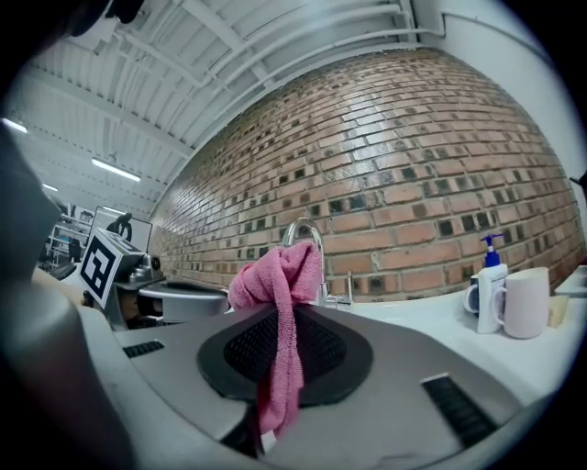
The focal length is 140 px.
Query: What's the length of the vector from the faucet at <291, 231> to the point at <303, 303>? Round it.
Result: 17cm or so.
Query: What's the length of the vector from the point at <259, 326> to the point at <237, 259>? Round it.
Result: 58cm or so.
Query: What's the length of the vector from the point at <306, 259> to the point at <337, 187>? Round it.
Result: 41cm or so.
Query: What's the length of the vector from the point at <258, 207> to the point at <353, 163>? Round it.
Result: 43cm or so.
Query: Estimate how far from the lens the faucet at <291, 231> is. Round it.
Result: Estimated at 26cm.
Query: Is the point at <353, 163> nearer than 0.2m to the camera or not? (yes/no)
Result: No
